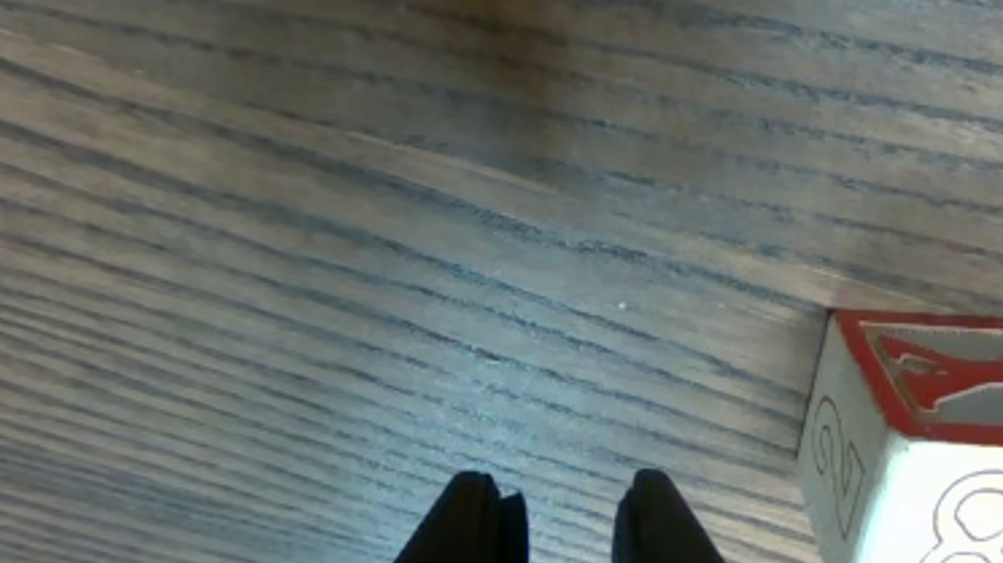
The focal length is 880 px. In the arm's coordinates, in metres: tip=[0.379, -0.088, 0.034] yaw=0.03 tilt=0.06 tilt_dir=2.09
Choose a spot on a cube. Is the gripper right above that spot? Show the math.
Cube: at (963, 451)
Spot straight below the gripper: (541, 328)
Offset right in the image ≈ 0.051 m
Offset up in the image ≈ 0.003 m
Image right, in the arm's axes = (cos(yaw), sin(yaw)) = (cos(0.03), sin(0.03)) = (1.000, 0.030)
Image up, in the arm's axes = (-sin(yaw), cos(yaw)) = (-0.030, 1.000)
Move = offset right × image right + offset up × image up = 0.051 × (1.000, 0.030) + 0.003 × (-0.030, 1.000) = (0.051, 0.005) m
Goal = tip + move = (0.379, -0.088) + (0.051, 0.005) = (0.430, -0.083) m
Length of the move = √(0.051² + 0.005²) = 0.051 m
Lined up (within 0.02 m)? 0.051 ≥ 0.02, so no
